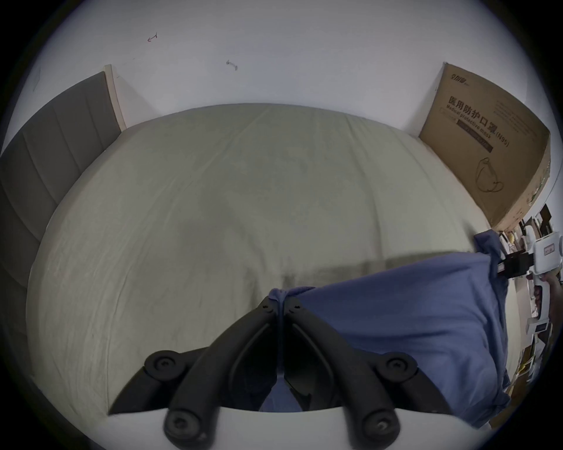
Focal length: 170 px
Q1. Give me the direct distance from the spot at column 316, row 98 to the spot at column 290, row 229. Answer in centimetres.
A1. Close to 63.7 cm.

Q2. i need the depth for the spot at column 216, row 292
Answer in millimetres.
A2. Approximately 134 mm.

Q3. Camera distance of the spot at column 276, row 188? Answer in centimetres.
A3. It's 21.9 cm away.

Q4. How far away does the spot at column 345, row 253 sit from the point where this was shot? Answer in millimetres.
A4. Its depth is about 167 mm.

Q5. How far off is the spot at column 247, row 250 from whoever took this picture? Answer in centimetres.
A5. Depth: 16.2 cm.

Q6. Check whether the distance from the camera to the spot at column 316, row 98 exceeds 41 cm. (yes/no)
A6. yes

